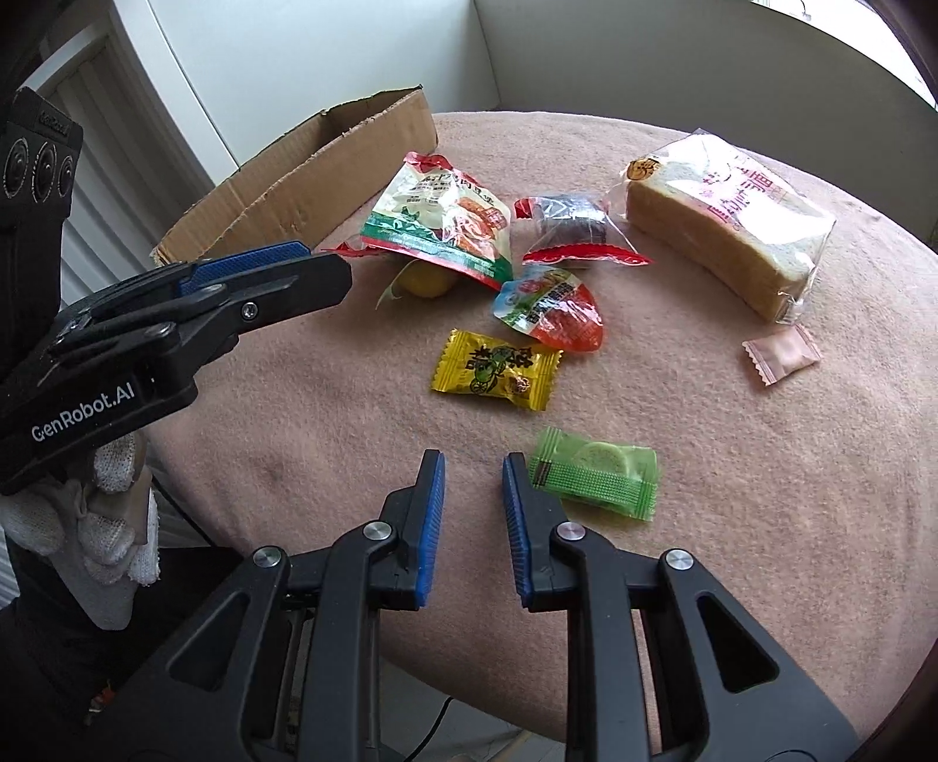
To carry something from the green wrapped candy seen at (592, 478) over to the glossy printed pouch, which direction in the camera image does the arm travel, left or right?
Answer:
left
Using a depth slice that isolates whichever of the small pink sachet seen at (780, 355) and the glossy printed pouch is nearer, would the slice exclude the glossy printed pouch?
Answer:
yes
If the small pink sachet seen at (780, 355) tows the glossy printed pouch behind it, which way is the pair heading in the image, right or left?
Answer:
right
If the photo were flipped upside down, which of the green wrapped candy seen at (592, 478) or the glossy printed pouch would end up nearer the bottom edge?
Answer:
the glossy printed pouch
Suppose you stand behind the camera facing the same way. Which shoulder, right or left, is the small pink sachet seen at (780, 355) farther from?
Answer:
left
